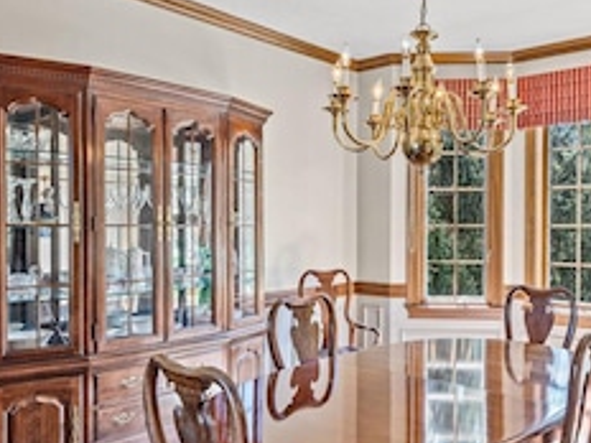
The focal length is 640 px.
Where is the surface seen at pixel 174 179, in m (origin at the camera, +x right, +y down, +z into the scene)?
(-0.61, -0.22, 3.78)

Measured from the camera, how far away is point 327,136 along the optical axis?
17.5ft

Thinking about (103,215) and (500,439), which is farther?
(103,215)

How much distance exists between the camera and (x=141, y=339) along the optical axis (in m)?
3.60

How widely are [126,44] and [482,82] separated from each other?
2427 mm

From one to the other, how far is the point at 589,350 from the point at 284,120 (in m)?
3.56

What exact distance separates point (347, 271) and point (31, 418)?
9.13 ft

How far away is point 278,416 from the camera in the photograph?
210cm

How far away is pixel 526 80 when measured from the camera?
478cm

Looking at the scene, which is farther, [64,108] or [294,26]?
[294,26]

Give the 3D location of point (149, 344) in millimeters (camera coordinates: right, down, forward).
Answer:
(-718, 661, 3606)

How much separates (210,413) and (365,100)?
4.31 metres

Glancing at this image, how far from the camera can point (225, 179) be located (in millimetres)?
3976

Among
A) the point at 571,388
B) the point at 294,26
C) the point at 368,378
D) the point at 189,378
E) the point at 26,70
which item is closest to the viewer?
the point at 189,378

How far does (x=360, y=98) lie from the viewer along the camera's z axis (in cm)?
549

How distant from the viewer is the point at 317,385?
248cm

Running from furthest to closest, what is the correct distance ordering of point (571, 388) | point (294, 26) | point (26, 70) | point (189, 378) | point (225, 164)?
1. point (294, 26)
2. point (225, 164)
3. point (26, 70)
4. point (571, 388)
5. point (189, 378)

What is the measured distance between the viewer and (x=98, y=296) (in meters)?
3.43

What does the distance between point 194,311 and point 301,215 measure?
1.50 metres

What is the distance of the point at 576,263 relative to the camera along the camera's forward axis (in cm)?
453

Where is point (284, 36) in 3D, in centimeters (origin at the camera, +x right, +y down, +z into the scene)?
(-2, -135, 495)

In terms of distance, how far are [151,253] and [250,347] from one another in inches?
34.1

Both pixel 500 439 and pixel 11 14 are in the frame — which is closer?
pixel 500 439
